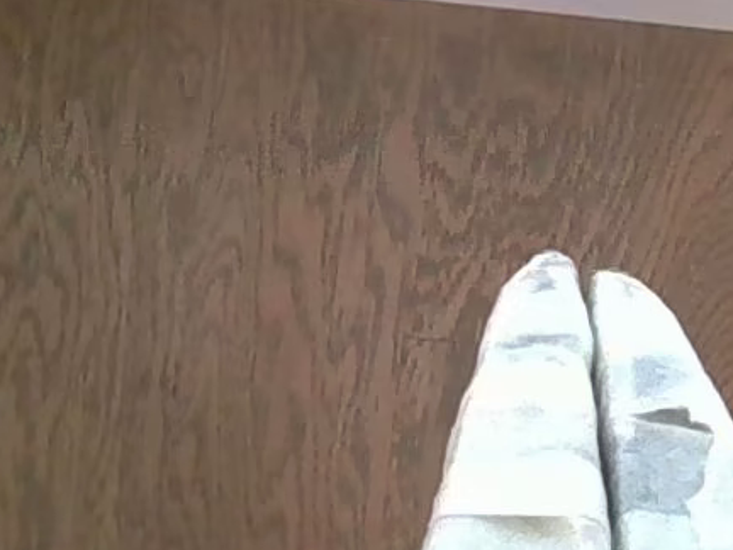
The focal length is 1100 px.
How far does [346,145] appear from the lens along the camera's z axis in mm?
682

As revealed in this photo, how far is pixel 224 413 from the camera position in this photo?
0.65 m

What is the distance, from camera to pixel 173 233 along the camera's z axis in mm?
676

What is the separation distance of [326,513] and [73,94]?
0.995ft

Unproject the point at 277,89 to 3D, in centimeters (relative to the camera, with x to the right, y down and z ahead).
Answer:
(-5.3, -11.4, 69.5)

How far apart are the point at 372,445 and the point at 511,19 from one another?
0.28 metres

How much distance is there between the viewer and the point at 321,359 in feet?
2.13

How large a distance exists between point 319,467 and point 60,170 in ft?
0.80

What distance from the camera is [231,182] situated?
2.237ft

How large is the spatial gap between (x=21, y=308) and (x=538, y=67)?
34.6 centimetres

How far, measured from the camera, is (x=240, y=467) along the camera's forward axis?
637 millimetres

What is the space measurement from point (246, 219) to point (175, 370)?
0.329 ft

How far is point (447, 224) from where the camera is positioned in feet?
2.18

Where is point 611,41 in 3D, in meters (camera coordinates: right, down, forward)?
(0.155, -0.146, 0.684)

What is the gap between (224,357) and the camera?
65.5cm

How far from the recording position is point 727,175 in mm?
657

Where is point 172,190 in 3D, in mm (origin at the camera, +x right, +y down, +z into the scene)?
(-116, -50, 683)

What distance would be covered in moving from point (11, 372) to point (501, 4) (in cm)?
37.2
